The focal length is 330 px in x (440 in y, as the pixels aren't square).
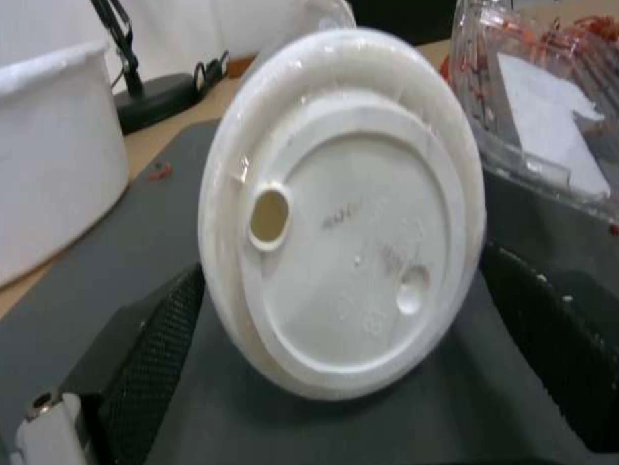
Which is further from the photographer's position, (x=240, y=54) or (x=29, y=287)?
(x=240, y=54)

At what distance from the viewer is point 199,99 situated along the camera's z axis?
1.736ft

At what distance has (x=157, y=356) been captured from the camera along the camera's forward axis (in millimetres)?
87

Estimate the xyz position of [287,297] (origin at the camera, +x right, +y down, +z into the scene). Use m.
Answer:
(-0.007, 0.015, 0.101)

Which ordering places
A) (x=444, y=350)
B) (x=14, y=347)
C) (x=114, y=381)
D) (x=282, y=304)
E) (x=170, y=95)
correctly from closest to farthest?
(x=114, y=381) → (x=282, y=304) → (x=444, y=350) → (x=14, y=347) → (x=170, y=95)

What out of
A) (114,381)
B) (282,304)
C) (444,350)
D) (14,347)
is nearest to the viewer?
(114,381)

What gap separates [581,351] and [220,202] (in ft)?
0.31

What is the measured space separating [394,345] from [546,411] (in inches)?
2.28

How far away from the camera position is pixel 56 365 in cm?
17.7

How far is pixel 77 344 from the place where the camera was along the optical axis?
0.19 meters

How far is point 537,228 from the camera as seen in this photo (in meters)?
0.18

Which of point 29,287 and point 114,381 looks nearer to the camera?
point 114,381

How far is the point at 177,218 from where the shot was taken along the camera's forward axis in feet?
0.89

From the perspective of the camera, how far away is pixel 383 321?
0.350 feet

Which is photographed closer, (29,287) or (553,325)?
(553,325)

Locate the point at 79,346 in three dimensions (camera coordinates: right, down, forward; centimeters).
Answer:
(-13.1, 4.9, 18.4)

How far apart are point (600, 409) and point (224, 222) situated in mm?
97

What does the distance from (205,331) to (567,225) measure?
8.01 inches

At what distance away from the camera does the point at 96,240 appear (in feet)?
0.88

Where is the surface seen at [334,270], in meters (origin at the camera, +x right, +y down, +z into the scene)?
(0.008, 0.009, 0.101)

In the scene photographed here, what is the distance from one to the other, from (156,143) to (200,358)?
32.1cm

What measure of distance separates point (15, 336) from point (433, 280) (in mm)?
244

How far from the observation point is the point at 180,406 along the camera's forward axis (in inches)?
5.71
